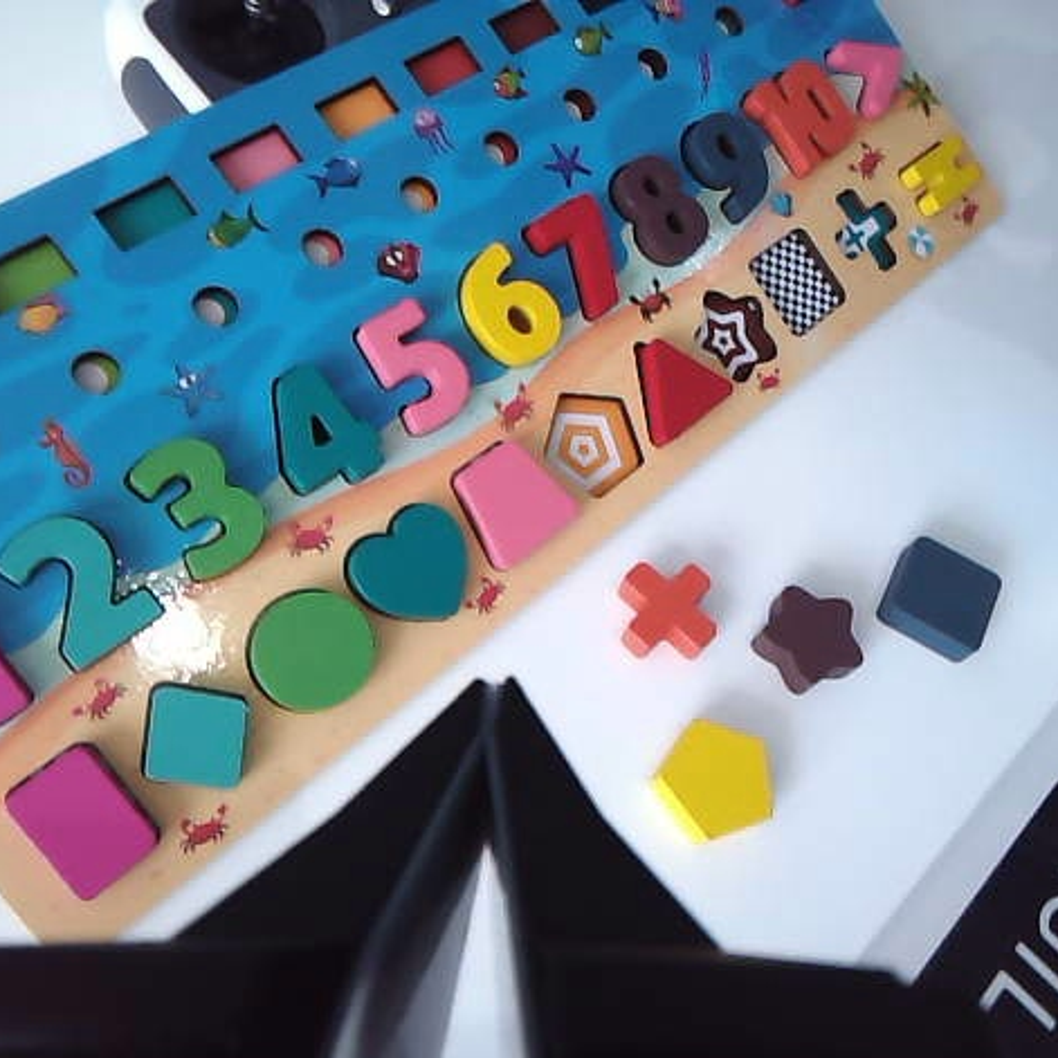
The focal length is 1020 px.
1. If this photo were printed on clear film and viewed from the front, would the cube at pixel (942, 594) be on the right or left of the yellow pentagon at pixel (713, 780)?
right
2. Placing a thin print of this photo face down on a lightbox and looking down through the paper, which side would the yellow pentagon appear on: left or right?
left
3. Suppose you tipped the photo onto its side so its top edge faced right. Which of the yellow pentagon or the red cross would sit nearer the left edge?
the yellow pentagon
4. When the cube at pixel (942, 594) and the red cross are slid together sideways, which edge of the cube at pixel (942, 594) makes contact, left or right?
left
